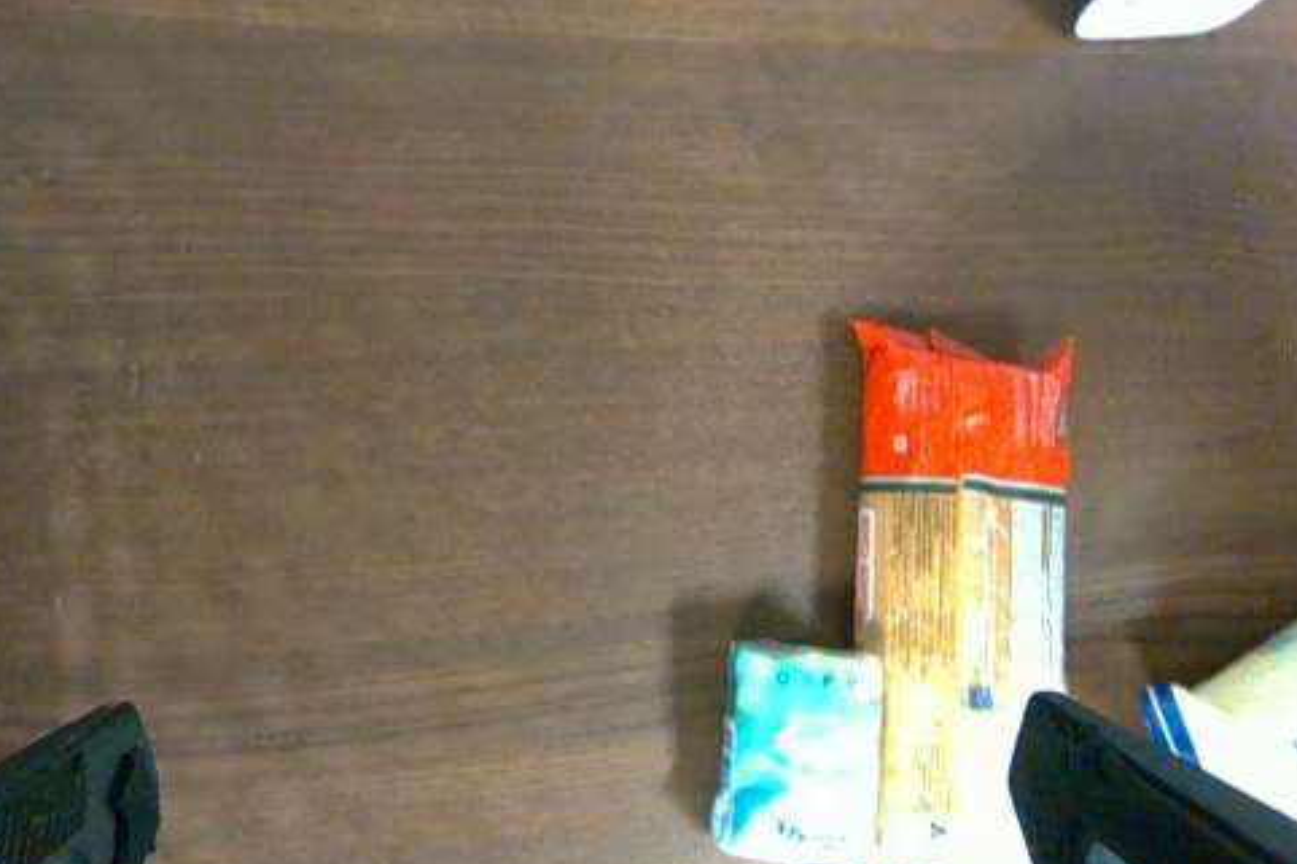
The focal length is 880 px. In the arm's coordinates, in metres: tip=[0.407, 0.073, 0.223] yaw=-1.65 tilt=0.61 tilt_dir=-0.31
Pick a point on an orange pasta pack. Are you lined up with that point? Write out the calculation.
Orange pasta pack: pixel (967, 448)
Going straight down, the gripper lands at: (485, 610)
Gap right in the picture ≈ 0.179 m
Gap up in the picture ≈ 0.063 m
Picture right, in the arm's axes = (cos(yaw), sin(yaw)) = (cos(-1.65), sin(-1.65)) = (-0.079, -0.997)
Picture up, in the arm's axes = (-sin(yaw), cos(yaw)) = (0.997, -0.079)
Move = gap right × picture right + gap up × picture up = 0.179 × (-0.079, -0.997) + 0.063 × (0.997, -0.079) = (0.049, -0.183) m
Goal = tip + move = (0.407, 0.073) + (0.049, -0.183) = (0.456, -0.110) m
Length of the move = √(0.049² + (-0.183)²) = 0.189 m
Lined up (within 0.02 m)? 0.189 ≥ 0.02, so no
